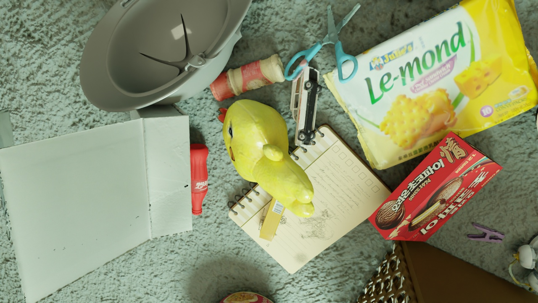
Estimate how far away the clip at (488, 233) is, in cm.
58.5
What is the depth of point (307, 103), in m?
0.532
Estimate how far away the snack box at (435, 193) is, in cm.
52.3
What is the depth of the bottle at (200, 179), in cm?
63.1
